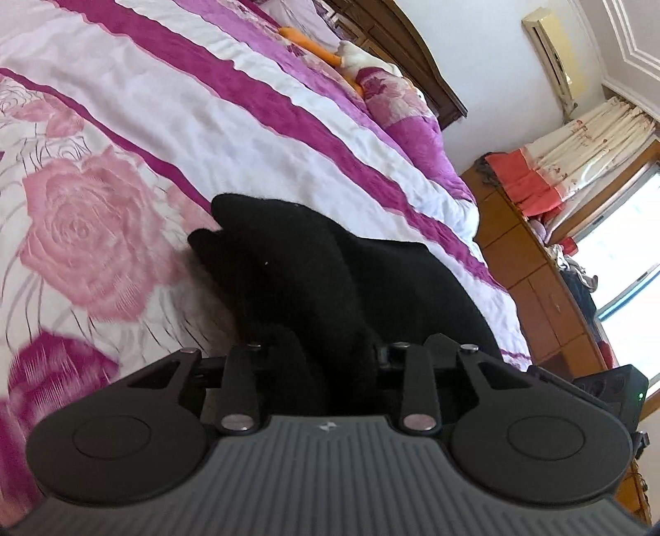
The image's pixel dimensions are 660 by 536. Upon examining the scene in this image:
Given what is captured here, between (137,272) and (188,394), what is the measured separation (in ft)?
0.37

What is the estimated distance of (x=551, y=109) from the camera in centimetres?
192.9

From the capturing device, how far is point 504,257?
182.6 centimetres

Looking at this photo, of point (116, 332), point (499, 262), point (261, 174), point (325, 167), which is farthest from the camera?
point (499, 262)

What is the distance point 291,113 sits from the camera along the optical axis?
490 millimetres

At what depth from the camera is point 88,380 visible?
9.9 centimetres

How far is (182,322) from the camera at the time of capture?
0.16 meters

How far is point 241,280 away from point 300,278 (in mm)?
40

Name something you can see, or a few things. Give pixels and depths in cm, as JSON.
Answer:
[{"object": "wooden cabinet", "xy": [532, 268], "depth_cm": 164.0}, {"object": "small black knitted garment", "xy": [314, 264], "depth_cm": 15.0}, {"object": "flowered bedspread", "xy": [95, 223], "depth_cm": 14.4}, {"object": "pillow", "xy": [404, 107], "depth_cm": 100.7}, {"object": "orange toy", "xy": [309, 41], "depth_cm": 116.8}]

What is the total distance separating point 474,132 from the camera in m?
2.15

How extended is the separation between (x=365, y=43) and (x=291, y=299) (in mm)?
2004

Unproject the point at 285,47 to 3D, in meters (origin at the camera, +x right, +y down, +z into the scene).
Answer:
(-0.174, -0.840, 1.006)

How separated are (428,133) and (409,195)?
461mm

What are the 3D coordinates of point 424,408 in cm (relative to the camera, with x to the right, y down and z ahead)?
(2.2, 3.5, 6.4)

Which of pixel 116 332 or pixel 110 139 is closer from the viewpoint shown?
pixel 116 332

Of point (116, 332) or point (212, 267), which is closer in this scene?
point (116, 332)

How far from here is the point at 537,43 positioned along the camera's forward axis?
58.90 inches

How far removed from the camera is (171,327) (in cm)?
15.3
